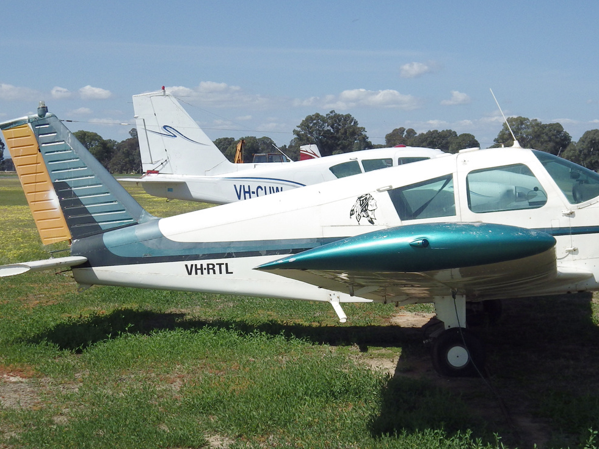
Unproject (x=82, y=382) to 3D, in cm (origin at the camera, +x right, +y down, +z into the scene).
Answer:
(-224, 164, 678)

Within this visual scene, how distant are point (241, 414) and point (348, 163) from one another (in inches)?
440

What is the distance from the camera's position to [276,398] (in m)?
5.94

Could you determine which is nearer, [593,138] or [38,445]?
[38,445]

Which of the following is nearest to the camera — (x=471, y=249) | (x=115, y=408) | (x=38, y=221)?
(x=471, y=249)

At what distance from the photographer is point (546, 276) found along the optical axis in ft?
20.2

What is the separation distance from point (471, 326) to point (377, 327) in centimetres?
128

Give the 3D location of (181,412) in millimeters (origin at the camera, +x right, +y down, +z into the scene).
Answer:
(-1044, 1671, 5763)

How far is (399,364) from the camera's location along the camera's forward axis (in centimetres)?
715

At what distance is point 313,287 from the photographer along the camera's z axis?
751 cm

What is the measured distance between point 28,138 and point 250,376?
445 cm

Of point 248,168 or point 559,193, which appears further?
point 248,168

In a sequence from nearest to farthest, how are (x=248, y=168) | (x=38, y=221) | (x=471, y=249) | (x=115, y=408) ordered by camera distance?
(x=471, y=249) < (x=115, y=408) < (x=38, y=221) < (x=248, y=168)

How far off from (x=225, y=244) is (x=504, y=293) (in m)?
3.23

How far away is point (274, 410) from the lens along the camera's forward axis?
563cm

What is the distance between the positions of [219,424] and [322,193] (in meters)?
2.94

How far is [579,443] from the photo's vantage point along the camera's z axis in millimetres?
4876

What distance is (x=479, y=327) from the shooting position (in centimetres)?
870

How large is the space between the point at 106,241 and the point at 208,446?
12.8 ft

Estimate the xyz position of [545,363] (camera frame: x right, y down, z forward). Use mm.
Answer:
(2737, 1544, 7009)

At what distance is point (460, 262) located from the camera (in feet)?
15.5

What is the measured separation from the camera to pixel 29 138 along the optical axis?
339 inches

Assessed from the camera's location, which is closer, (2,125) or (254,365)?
(254,365)
